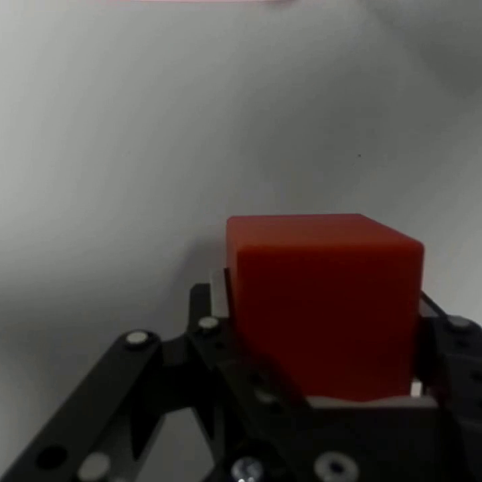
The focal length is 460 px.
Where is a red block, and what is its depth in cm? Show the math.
Location: (325, 270)
Endpoints: (232, 307), (417, 307)
Size in pixels = 417 - 232 = 185 px
Real size: about 5.3 cm
Distance = focal length * real size / size in pixels = 460 * 5.3 / 185 = 13.2 cm
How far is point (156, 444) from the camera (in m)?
0.239
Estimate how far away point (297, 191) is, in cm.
21.6
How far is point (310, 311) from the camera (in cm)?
13.1
